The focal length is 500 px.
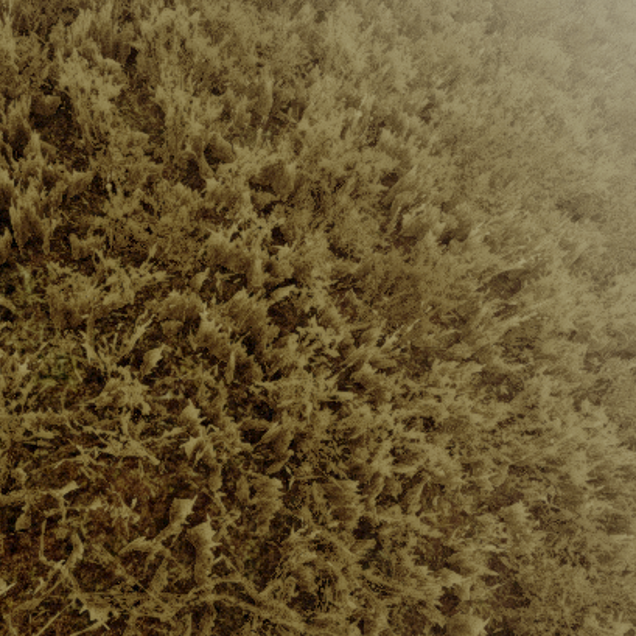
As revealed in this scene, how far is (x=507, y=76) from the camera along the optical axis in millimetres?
5890

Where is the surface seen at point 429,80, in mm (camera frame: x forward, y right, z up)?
(5448, 1127, 2494)

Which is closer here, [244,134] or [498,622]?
[498,622]

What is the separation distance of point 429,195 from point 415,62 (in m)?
1.41

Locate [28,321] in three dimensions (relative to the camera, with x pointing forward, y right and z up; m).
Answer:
(2.92, -1.83, -0.02)

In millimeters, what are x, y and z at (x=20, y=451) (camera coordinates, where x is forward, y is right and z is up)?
(2608, -1684, -757)

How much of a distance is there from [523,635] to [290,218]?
3.32 meters

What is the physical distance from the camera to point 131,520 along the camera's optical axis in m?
2.72

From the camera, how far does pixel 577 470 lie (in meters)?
4.09

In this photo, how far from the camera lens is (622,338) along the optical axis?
17.6ft

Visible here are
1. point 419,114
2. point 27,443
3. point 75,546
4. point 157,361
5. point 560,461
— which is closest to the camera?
point 75,546

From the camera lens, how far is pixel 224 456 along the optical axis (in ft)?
9.68

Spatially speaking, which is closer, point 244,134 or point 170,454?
point 170,454

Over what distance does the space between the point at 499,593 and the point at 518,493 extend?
2.48 feet

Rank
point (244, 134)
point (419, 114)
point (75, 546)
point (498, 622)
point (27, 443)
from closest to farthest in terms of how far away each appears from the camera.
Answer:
point (75, 546), point (27, 443), point (498, 622), point (244, 134), point (419, 114)

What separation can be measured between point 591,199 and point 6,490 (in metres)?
5.95

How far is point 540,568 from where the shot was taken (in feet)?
11.2

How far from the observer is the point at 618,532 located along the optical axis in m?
4.09

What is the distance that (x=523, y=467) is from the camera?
4.16 meters

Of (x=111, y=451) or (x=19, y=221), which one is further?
(x=19, y=221)

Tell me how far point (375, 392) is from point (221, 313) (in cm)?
129

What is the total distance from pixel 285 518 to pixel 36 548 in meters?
1.44

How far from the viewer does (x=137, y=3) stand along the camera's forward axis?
166 inches
